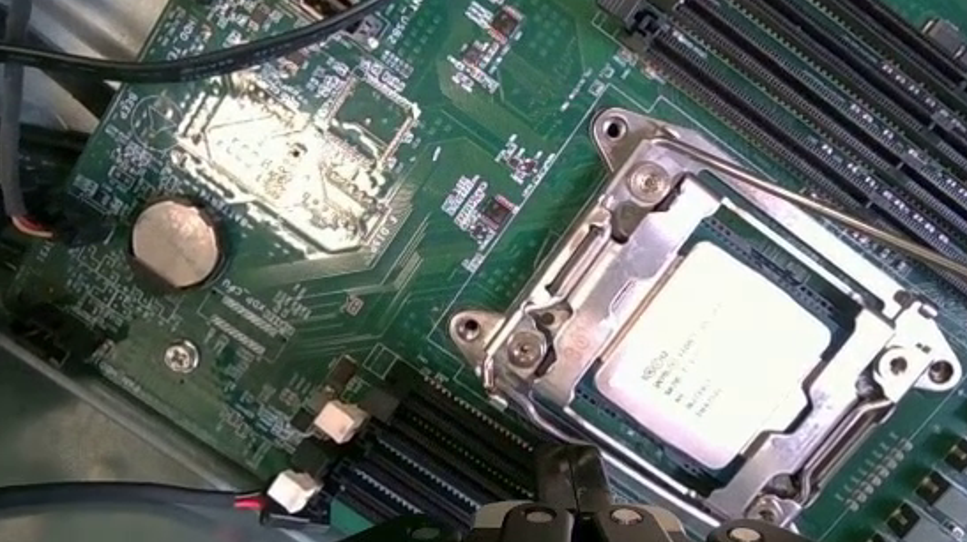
> Suppose the cpu and the coin battery at (177, 242) traded containers that were each made to measure. Which would end up not fitting, the cpu or the coin battery at (177, 242)? Return JSON.
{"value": "the cpu"}
> On a crowded shelf, which would be easier to squeeze into a gap, the cpu or the coin battery at (177, 242)? Return JSON.
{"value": "the coin battery"}
> In a photo editor, should I drag the cpu right or left to bring it horizontally closer to the coin battery at (177, 242)? Return JSON.
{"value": "left"}
> If this photo were printed on thin paper and held up to a light, would the cpu look to the left or right of the coin battery at (177, 242) when seen from the back? Return JSON.
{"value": "left"}
